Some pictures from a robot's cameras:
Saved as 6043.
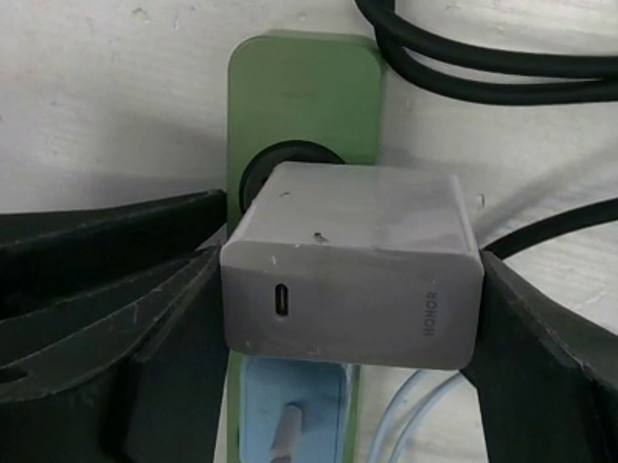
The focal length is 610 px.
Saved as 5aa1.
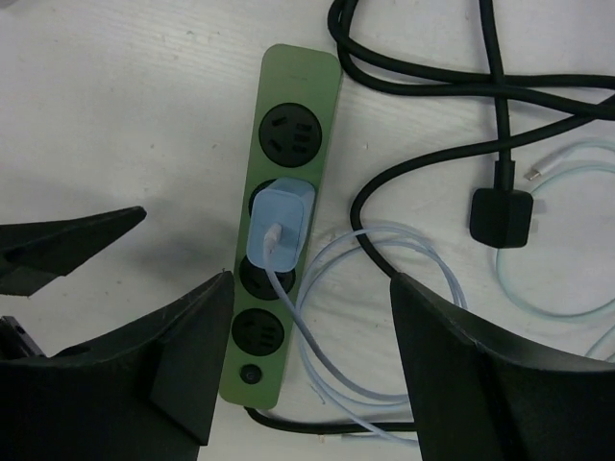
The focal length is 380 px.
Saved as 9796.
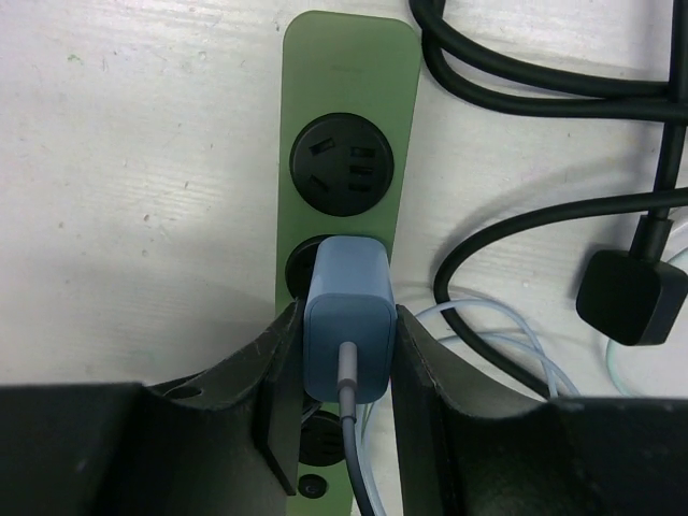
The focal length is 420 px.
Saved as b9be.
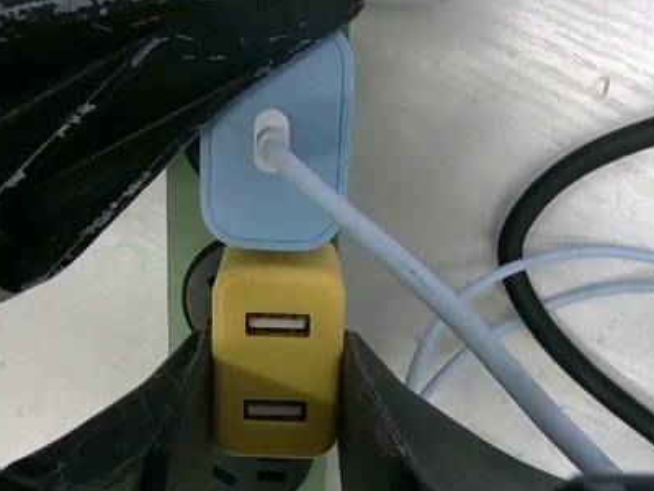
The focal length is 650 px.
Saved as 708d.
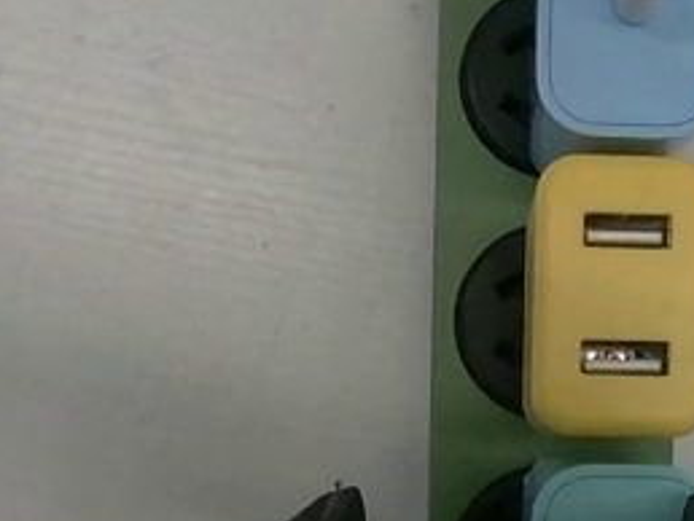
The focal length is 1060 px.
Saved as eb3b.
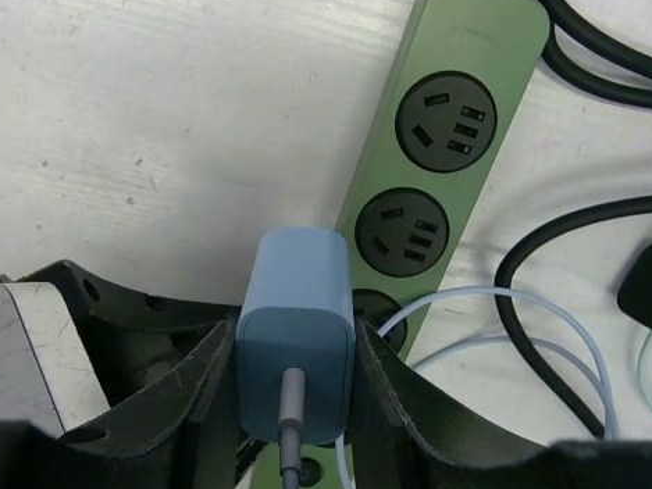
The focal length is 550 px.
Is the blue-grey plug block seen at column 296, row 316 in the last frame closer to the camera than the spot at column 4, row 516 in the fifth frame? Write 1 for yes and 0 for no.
1
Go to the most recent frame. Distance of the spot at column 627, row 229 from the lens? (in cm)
24.4 centimeters
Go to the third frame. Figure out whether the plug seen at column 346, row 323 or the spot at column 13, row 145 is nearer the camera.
The plug seen at column 346, row 323
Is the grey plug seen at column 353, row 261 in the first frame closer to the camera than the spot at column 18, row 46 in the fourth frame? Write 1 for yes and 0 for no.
0
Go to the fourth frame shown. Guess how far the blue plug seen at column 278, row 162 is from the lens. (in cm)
11.6 centimeters
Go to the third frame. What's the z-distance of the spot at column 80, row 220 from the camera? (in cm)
20.1 centimeters
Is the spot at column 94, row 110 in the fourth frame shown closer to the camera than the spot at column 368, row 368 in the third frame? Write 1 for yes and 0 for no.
1
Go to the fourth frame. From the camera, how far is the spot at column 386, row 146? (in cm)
18.7 centimeters
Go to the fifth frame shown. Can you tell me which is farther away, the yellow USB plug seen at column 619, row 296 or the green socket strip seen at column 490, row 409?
The green socket strip
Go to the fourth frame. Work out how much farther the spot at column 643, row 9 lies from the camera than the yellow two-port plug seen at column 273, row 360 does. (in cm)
4.0 centimeters
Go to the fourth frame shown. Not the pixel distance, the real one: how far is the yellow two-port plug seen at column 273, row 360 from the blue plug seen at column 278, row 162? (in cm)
3.9 centimeters
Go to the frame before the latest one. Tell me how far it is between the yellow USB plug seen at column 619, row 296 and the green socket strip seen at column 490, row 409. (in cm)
5.3 centimeters
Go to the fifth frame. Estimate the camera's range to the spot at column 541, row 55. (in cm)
15.1 centimeters
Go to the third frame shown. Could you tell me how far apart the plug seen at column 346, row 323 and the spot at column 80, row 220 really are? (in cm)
15.3 centimeters
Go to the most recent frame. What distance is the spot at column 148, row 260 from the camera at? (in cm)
25.6 centimeters
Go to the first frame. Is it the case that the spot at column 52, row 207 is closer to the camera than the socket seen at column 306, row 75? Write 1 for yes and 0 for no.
0
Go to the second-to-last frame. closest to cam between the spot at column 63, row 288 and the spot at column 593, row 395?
The spot at column 593, row 395
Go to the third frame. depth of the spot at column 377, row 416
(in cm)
23.8 centimeters
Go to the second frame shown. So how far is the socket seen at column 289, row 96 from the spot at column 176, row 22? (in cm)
9.2 centimeters
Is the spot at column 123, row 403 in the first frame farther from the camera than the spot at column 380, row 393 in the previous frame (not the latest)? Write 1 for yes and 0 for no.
0
